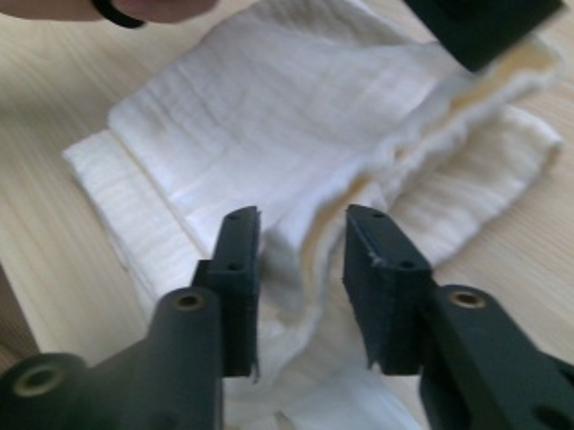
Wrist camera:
Would you say the towel at [266, 115] sits under 28 cm away from the camera? Answer in JSON. Answer: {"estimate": true}
Would you say the spot at pixel [522, 352] sits under 10 cm away from the camera? Answer in JSON. Answer: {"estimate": true}
Would you say the spot at pixel [537, 237] sits under 6 cm away from the camera? Answer in JSON. Answer: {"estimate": false}
